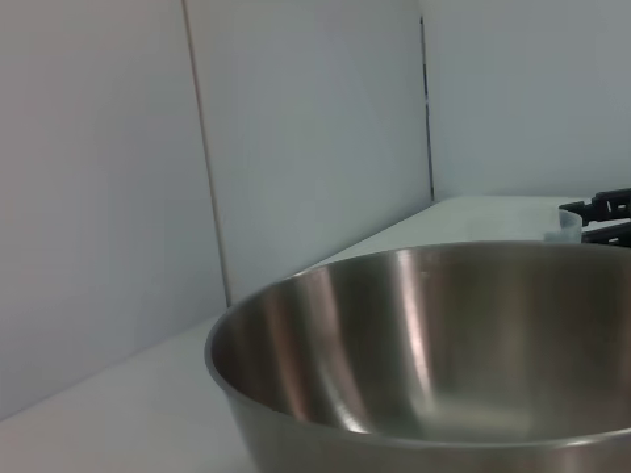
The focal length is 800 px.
[request] Taking depth into account, what's the distance between pixel x=400, y=101 and the pale wall seen at x=51, y=183 (cm)? A rough figure will do.
[reply] 45cm
[request] Please tell me the depth of pixel x=210, y=71 as seen from the camera. Report lengths in cm. A rough figure will do.
[reply] 62cm
[request] In this photo, does the pale wall seen at x=51, y=183 lie less than 90cm from the point the shot was taken from? Write 1 for yes and 0 for no.
[reply] 1
